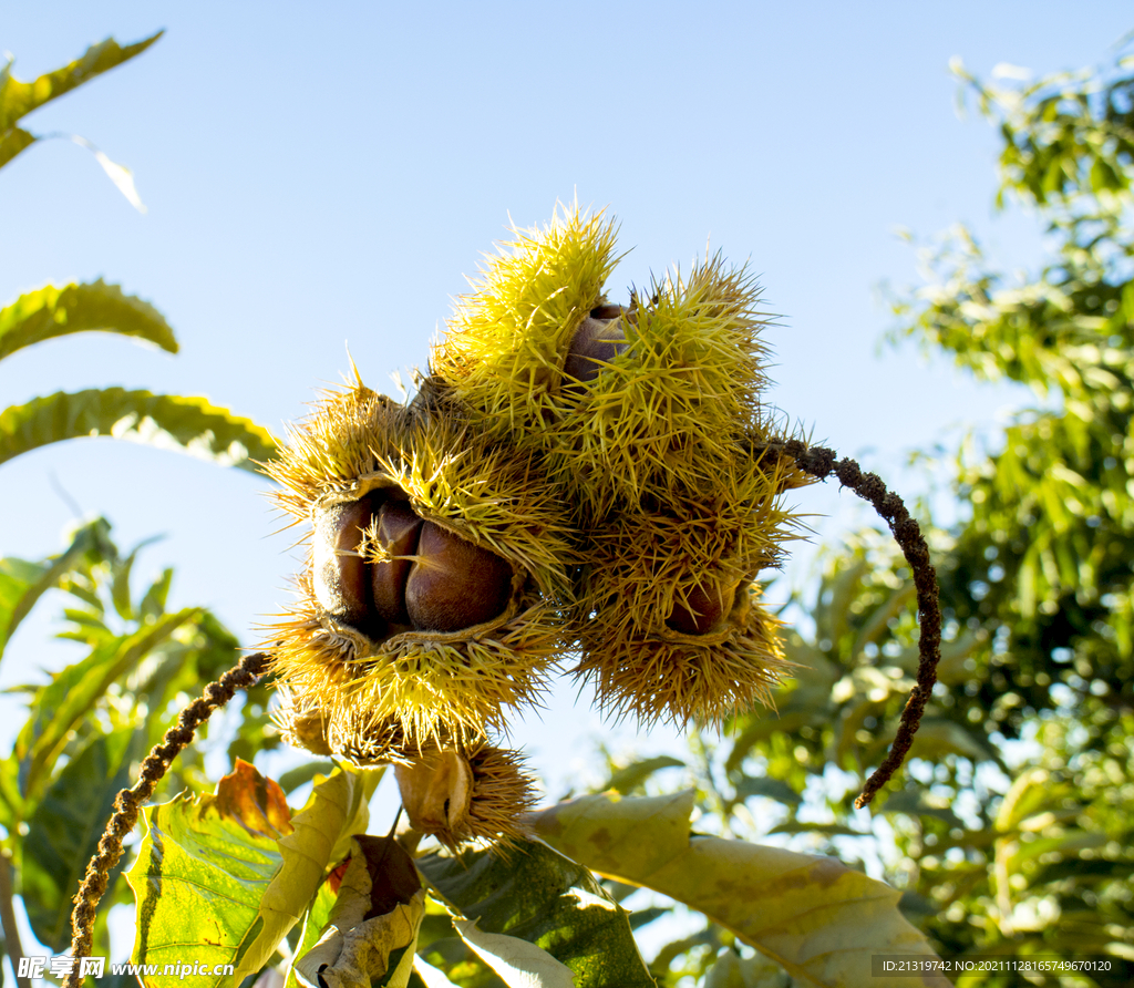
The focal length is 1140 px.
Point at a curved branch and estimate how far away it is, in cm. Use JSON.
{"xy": [923, 582], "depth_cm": 24.9}
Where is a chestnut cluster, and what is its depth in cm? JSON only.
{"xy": [403, 569], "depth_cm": 25.6}
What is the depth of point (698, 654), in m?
0.275
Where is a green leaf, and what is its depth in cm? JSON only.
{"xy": [235, 868], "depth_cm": 28.3}
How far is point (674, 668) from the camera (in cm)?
27.6
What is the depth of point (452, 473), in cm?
25.2
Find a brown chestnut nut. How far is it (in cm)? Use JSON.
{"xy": [342, 563], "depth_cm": 25.3}
